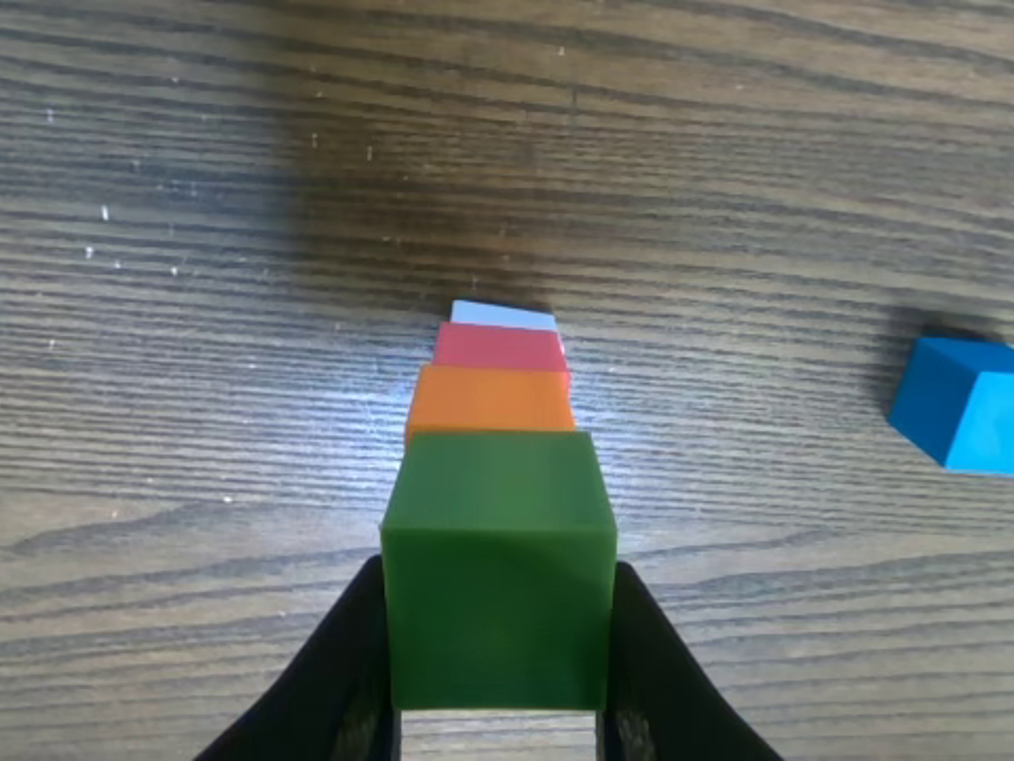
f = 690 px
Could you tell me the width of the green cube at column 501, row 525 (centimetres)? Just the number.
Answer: 2.6
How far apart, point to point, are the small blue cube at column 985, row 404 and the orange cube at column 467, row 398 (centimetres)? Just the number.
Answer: 12.9
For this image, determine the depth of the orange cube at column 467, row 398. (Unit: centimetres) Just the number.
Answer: 11.0
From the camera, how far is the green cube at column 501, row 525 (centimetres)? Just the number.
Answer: 7.8
